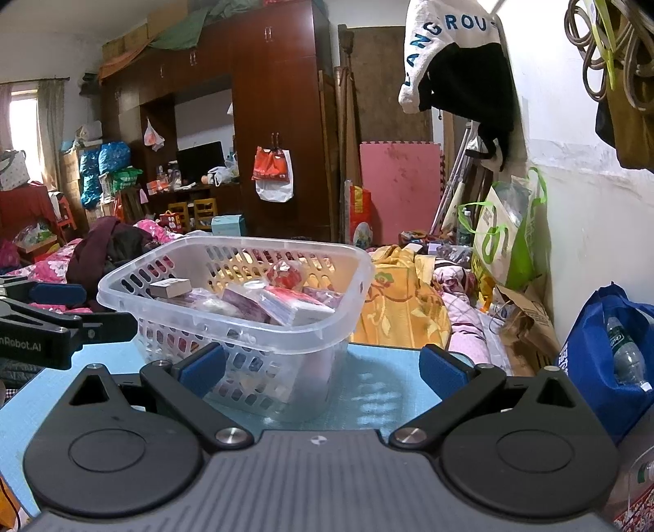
**How far is the basket at (245, 311) from me, looking through this camera in inches?**
12.6

**Where in the image do you see a light blue tabletop, and how far from the camera (in inches)?**
(380, 393), 12.0 inches

**Compute the norm of the vector from the surface at (81, 138) to the surface at (393, 328). Use inches.**
146.8

